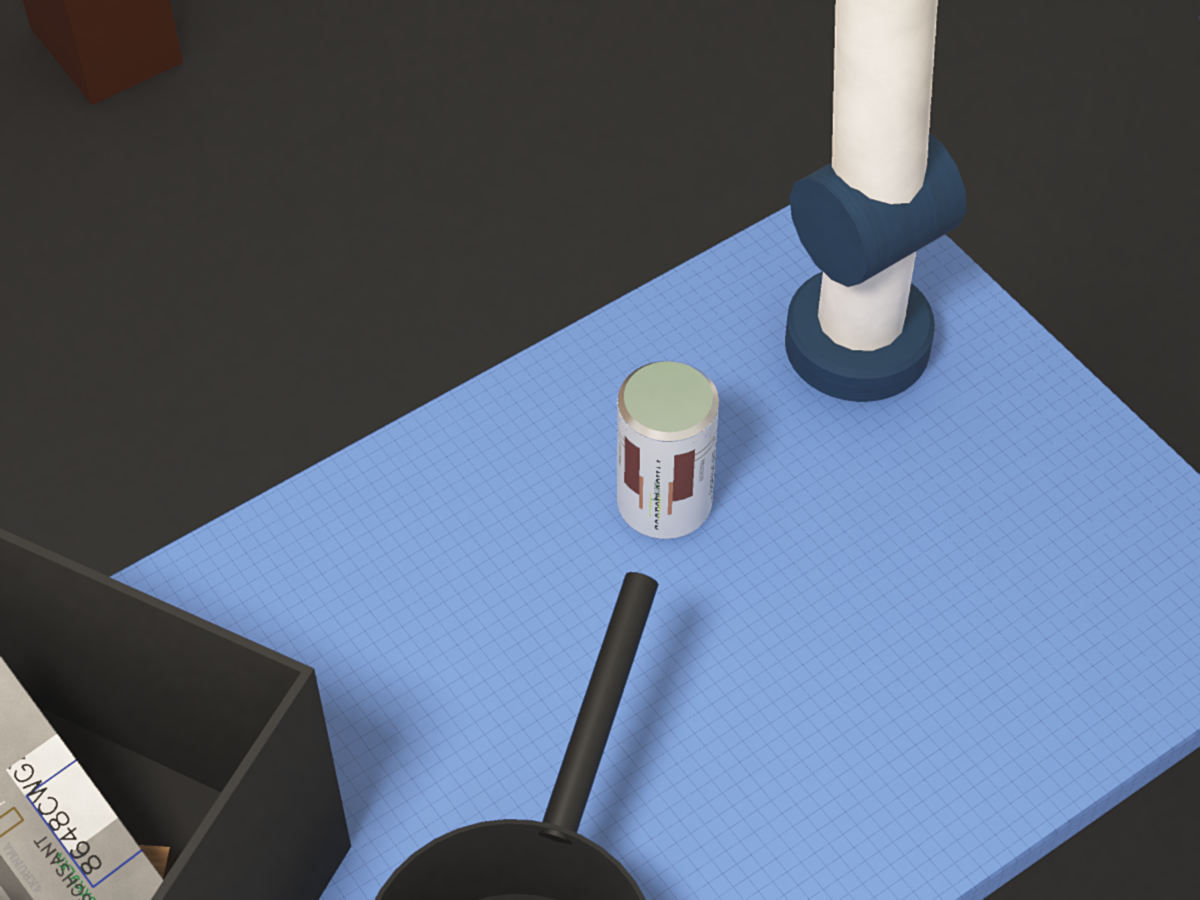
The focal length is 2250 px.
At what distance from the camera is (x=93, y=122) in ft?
9.934

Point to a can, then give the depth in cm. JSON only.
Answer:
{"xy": [666, 448], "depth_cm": 145.5}

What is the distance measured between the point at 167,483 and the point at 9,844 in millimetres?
1432

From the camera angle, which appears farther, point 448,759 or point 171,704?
point 448,759

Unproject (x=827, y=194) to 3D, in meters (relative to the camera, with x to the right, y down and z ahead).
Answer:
(0.149, -0.168, 1.478)

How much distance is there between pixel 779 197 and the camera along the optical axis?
2.945 metres

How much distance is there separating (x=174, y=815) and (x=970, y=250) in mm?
1718

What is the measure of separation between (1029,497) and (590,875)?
44.0cm

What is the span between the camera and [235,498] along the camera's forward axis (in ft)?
8.747

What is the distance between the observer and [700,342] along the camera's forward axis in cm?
164.7

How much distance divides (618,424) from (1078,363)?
0.373 metres

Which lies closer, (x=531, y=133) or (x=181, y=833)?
(x=181, y=833)

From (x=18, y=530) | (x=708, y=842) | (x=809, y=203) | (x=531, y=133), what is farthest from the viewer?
(x=531, y=133)

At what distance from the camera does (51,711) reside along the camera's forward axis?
4.795 ft

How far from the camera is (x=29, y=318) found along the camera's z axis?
282.8cm

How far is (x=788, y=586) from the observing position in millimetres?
1523

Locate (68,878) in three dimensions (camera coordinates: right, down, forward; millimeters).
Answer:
(-302, 244, 1279)

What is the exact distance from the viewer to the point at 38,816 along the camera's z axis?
1.283 meters
